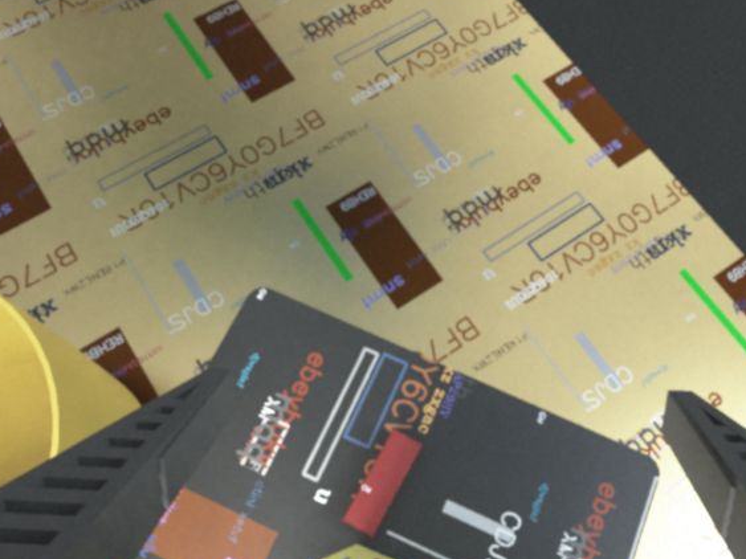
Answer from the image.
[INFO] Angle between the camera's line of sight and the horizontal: 69 degrees
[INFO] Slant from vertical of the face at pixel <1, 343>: 5 degrees
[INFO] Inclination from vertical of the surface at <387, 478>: 90 degrees
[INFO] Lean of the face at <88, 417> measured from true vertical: 3 degrees
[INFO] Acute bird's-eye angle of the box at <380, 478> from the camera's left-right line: 60 degrees
